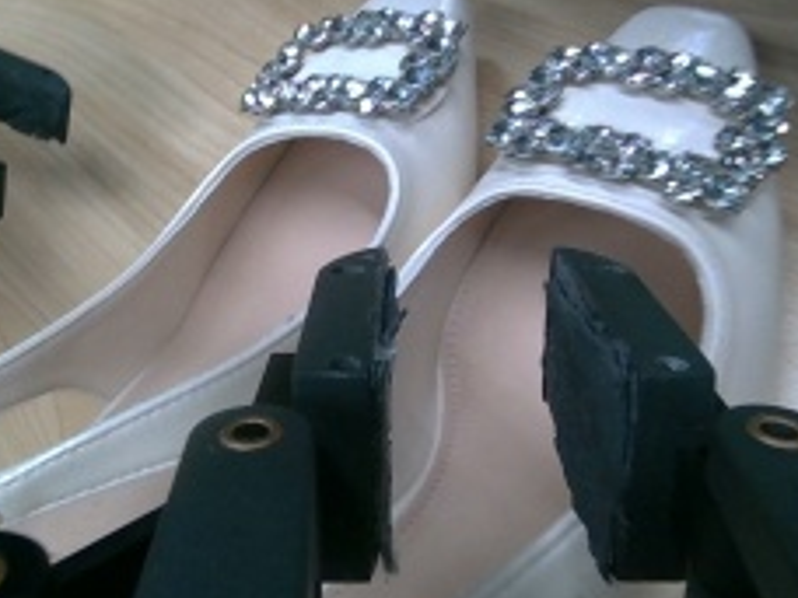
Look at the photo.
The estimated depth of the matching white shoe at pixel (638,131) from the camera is 153 millimeters.
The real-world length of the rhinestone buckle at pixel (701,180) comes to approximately 56 millimeters.
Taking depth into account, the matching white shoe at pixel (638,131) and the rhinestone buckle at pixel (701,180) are 18 millimeters apart.
